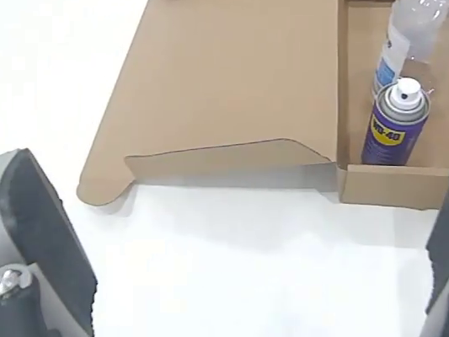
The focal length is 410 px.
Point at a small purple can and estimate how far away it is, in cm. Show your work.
Pixel: (402, 108)
Endpoints: (372, 117), (421, 129)
Size in pixels = sqrt((421 - 372)^2 + (129 - 117)^2) = 50 px
Real size ≈ 4.0 cm
Distance = focal length * real size / size in pixels = 410 * 4.0 / 50 = 32.8 cm
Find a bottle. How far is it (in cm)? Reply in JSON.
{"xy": [432, 15], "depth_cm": 31.4}
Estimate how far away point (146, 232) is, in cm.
39.5
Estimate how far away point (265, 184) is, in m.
0.408
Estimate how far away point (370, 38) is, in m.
0.494
